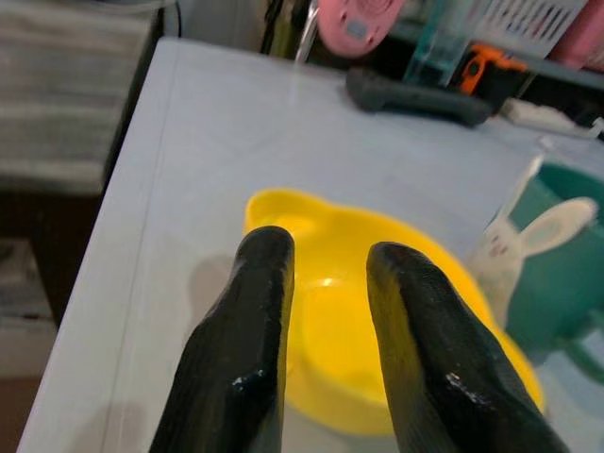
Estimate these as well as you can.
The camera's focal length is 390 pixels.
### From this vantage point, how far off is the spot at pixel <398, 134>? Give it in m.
around 0.473 metres

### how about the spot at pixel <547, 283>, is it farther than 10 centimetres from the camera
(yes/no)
yes

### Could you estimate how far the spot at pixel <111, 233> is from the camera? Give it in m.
around 0.238 metres

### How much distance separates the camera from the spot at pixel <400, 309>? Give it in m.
around 0.074 metres

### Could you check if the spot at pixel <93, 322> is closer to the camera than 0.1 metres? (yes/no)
no

